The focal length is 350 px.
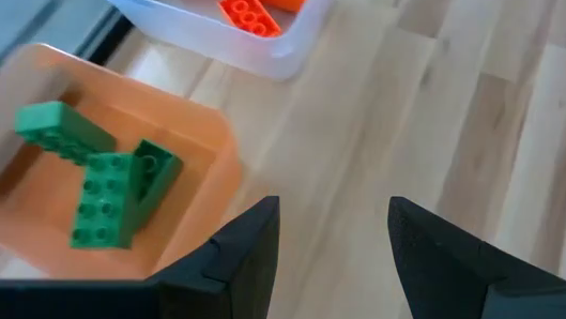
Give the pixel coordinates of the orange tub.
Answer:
(194, 187)

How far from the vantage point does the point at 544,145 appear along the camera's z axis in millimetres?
248

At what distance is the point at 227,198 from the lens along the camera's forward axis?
0.26 metres

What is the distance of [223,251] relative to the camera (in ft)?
0.23

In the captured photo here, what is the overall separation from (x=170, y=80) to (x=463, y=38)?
10.31 inches

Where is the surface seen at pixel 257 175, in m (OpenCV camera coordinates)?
(-0.019, 0.012, 0.272)

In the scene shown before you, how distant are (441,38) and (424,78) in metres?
0.05

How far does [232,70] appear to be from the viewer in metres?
0.31

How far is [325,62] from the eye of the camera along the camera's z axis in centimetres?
30.0

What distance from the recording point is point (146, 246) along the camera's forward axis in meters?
0.26

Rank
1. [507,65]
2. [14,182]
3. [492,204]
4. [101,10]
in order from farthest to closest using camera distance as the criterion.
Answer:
1. [101,10]
2. [14,182]
3. [507,65]
4. [492,204]

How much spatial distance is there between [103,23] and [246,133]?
17.8 cm

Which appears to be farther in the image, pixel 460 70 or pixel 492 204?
pixel 460 70

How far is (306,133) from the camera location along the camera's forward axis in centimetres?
27.9

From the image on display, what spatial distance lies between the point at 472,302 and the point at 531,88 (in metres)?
0.28

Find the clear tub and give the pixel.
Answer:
[286, 48]

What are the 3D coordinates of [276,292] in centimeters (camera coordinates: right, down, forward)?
(-0.4, 9.1, 23.9)

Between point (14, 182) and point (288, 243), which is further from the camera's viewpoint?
point (14, 182)

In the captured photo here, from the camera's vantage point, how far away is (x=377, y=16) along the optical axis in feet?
1.02
